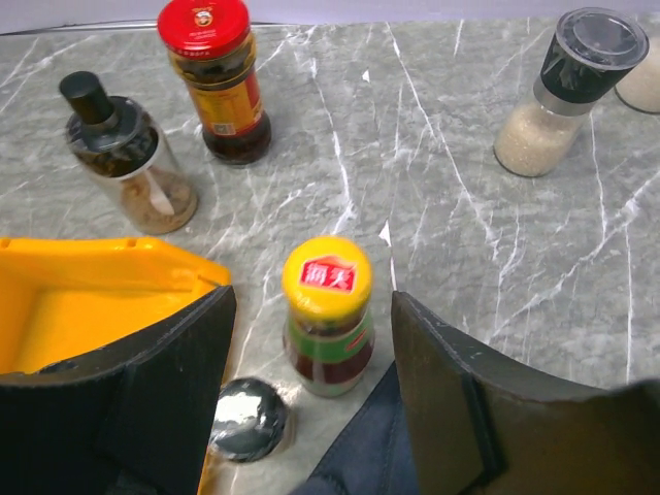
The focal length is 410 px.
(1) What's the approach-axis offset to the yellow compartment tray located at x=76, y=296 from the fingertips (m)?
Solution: ~0.100 m
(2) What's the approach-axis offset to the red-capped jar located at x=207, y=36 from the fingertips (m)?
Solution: ~0.208 m
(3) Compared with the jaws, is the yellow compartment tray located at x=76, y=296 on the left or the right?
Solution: Left
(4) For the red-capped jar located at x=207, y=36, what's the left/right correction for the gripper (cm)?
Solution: 8.1 cm left
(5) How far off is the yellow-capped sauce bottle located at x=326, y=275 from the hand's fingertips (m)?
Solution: ~0.012 m
